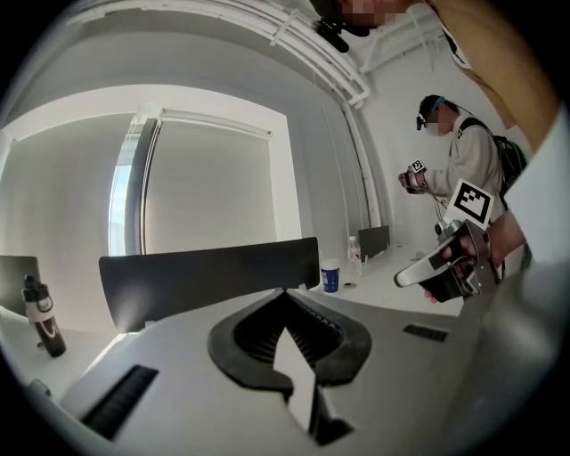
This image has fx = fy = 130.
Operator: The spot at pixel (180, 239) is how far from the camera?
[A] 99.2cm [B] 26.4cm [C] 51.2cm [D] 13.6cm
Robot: [C] 51.2cm
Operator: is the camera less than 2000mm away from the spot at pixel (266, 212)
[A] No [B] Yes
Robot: [B] Yes
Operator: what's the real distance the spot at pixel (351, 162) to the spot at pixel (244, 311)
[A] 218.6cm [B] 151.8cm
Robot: [B] 151.8cm
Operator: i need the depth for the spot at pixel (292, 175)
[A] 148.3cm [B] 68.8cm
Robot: [B] 68.8cm
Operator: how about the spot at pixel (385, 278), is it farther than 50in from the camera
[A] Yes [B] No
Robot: [B] No
